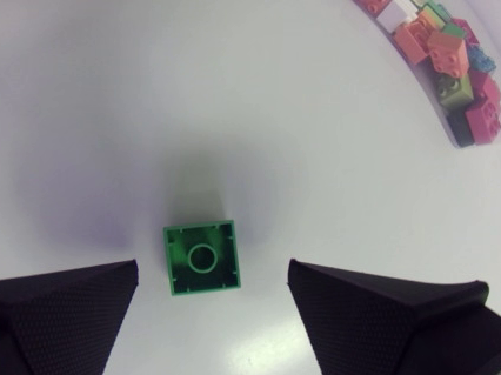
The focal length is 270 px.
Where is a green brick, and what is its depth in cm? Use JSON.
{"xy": [199, 245], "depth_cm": 12.1}
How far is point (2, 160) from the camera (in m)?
0.134
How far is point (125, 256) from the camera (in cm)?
13.5
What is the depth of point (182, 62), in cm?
15.0
